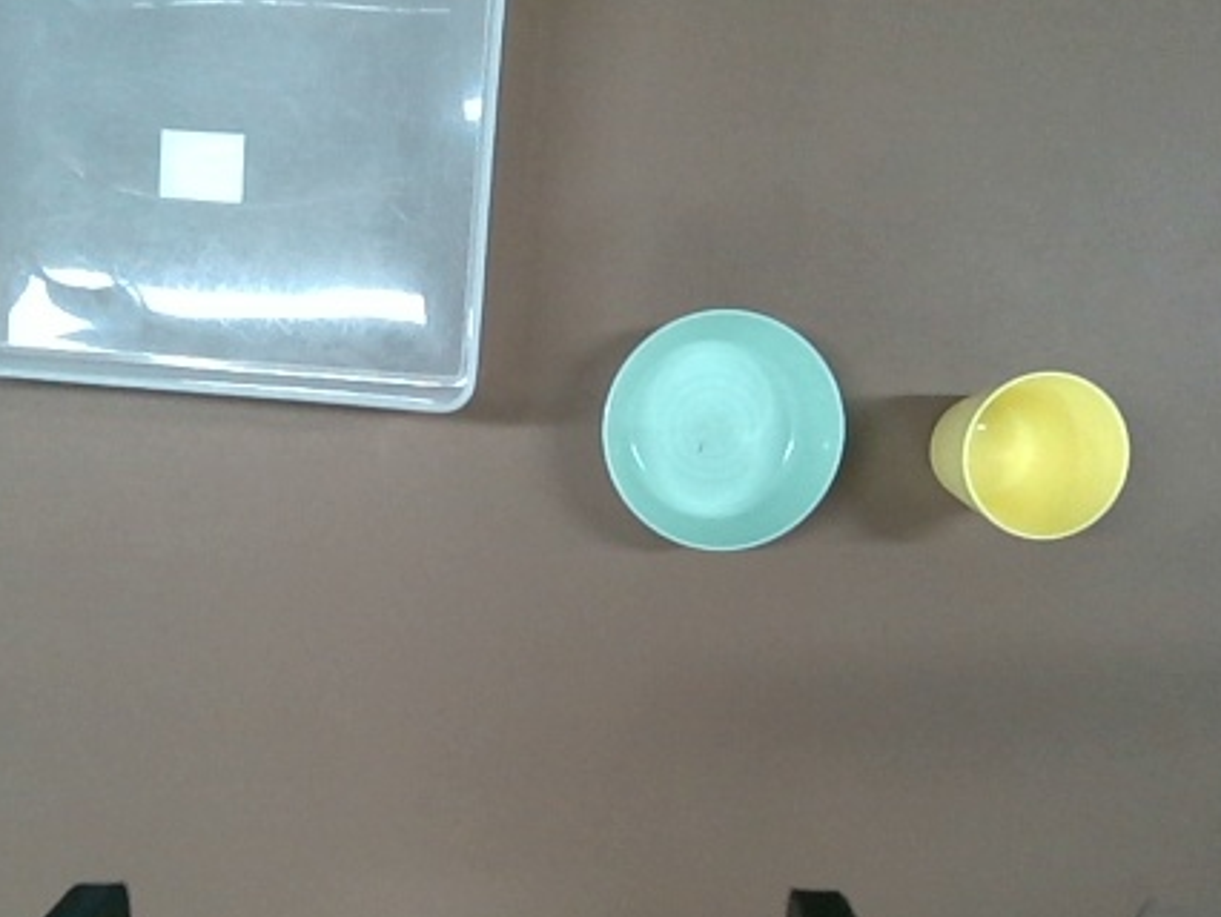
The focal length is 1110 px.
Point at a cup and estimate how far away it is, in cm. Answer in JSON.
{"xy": [1041, 454], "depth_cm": 56.8}
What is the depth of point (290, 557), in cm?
61.2
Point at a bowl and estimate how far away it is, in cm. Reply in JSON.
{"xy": [726, 431], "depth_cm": 59.3}
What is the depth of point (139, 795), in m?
0.630
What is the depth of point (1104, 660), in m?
0.600
